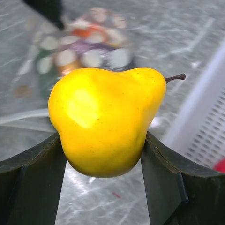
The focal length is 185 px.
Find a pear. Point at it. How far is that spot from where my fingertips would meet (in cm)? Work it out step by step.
Where the fingertips would meet: pixel (103, 134), depth ≈ 14.9 cm
Pear: pixel (107, 117), depth ≈ 10.3 cm
Ahead = object depth - fingertip depth = 10.3 - 14.9 = -4.6 cm
Right of the fingertips ≈ 0.3 cm
Down from the fingertips ≈ -1.5 cm
Total distance = √(ahead² + right² + down²) = √((-4.6)² + 0.3² + (-1.5)²) = 4.8 cm
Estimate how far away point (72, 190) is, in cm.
32.1
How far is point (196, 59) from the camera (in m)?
0.370
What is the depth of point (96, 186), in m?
0.318
